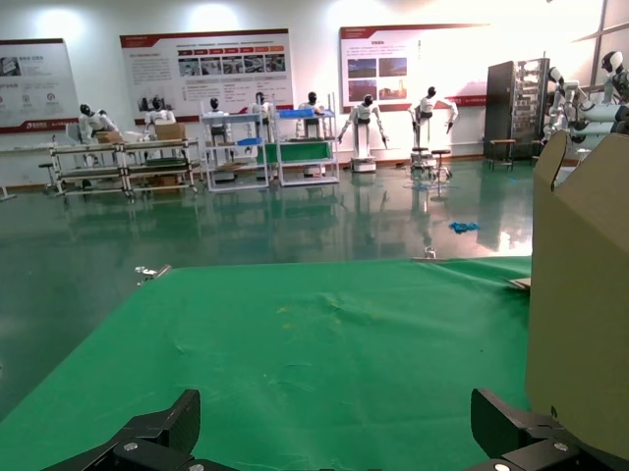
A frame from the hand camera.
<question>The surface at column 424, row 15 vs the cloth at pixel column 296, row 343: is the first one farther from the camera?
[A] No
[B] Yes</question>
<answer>B</answer>
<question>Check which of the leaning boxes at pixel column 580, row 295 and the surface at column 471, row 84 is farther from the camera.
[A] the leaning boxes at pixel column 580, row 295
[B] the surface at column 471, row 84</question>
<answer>B</answer>
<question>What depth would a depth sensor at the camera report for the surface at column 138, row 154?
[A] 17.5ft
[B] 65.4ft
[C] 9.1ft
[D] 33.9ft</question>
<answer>A</answer>
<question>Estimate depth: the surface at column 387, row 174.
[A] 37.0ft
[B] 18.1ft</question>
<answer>B</answer>
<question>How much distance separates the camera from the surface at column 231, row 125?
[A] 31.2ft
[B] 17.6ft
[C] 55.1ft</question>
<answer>B</answer>
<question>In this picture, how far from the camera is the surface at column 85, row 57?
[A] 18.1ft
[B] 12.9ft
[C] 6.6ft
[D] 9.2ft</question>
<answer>A</answer>
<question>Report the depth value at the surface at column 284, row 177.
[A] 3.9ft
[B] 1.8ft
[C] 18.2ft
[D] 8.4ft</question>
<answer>C</answer>
